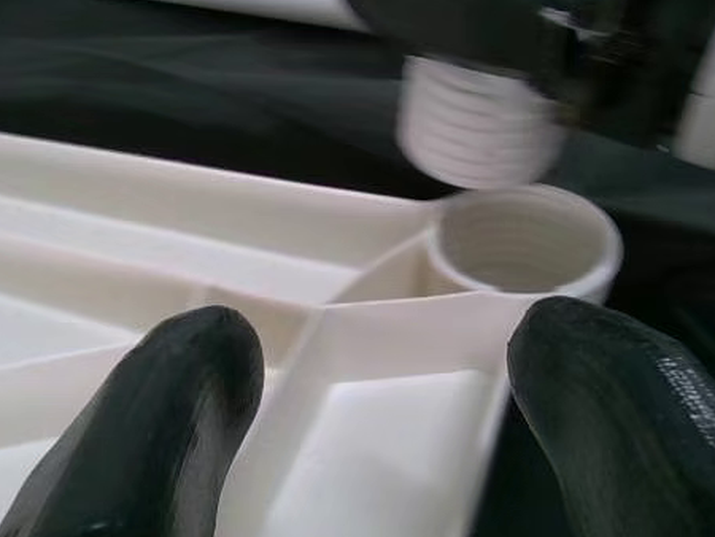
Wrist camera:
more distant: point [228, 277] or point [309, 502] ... point [228, 277]
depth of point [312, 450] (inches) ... 6.2
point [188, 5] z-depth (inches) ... 15.9
